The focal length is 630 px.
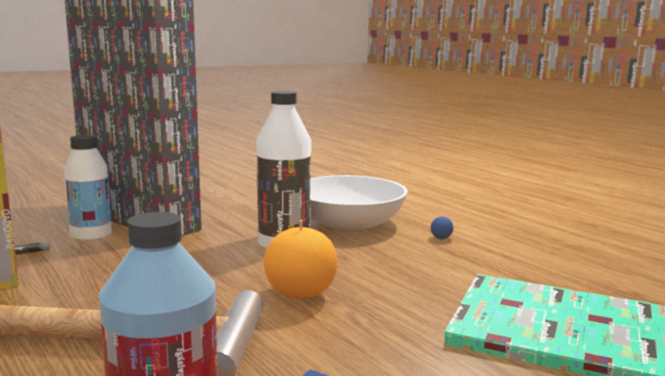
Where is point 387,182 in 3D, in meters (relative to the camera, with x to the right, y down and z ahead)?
(0.077, -0.008, 0.884)

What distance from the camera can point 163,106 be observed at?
72.6 cm

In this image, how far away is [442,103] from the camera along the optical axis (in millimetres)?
2194

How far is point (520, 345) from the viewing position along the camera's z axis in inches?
19.88

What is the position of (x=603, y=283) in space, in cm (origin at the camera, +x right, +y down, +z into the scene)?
(28.5, 10.0, 66.3)

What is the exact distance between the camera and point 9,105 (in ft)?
6.325

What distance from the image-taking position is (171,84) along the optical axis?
0.730m

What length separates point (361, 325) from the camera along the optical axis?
0.559 meters

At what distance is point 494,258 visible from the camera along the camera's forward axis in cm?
72.6

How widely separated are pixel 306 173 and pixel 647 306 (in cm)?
37.8

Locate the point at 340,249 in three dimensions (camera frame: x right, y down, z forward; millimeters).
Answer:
(10, 73, 747)

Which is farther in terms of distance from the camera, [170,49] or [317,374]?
[170,49]

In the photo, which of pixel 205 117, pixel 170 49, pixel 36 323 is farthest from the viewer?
pixel 205 117

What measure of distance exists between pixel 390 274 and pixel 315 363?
0.200 metres

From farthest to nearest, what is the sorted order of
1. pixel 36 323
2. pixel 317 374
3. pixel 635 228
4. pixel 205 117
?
1. pixel 205 117
2. pixel 635 228
3. pixel 36 323
4. pixel 317 374

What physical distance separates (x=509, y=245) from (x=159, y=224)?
521 mm

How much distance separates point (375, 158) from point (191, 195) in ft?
1.797

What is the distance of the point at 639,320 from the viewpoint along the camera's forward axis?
0.552 metres

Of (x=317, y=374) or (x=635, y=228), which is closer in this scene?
(x=317, y=374)

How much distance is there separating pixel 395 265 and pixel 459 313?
5.85 inches

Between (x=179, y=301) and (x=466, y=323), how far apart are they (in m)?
0.279

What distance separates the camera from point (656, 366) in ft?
1.569
